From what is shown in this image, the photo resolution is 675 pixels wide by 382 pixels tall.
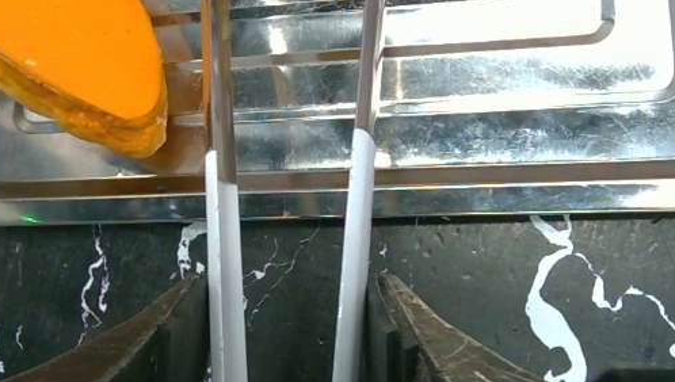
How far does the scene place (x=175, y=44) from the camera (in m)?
0.244

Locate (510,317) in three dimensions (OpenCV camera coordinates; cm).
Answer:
(6.1, 4.5, 20.9)

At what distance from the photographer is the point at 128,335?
9.9 centimetres

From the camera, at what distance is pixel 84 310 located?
0.764 feet

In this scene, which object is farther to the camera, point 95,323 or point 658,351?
point 95,323

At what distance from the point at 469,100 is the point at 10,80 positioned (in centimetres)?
16.4

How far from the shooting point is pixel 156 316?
10.9cm

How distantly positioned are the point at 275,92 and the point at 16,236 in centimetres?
12.6

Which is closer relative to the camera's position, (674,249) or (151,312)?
(151,312)

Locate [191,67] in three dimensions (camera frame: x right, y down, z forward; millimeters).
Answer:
(-60, -51, 241)

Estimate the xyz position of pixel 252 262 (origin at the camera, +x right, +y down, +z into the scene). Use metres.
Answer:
(-0.033, 0.028, 0.226)

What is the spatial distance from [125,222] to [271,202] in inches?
2.35

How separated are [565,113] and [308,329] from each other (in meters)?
0.124

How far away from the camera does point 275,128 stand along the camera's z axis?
0.232 meters

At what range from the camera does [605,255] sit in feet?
0.682

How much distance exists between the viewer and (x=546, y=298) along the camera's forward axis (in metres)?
0.208

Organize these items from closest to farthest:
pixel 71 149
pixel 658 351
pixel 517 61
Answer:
pixel 658 351 → pixel 517 61 → pixel 71 149

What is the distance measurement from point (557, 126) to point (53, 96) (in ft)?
0.587

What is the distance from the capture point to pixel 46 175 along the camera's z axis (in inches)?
9.59

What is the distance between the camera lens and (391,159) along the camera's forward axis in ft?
0.734

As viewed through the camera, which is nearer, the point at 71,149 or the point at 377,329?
the point at 377,329

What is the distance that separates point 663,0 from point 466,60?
0.239 ft

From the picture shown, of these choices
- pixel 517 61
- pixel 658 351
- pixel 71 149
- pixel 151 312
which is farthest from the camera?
pixel 71 149
